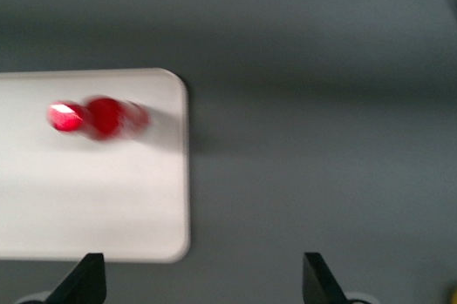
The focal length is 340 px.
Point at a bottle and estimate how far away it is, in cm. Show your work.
Location: (104, 118)
Endpoints: (98, 97), (98, 139)
Size in the image = 139 − 97 = 42 px
True size ≈ 4.5 cm
Depth = focal length × true size / size in the image = 340 × 4.5 / 42 = 36.4 cm
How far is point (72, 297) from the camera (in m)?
0.110
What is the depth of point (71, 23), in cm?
46.9
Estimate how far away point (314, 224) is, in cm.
46.7
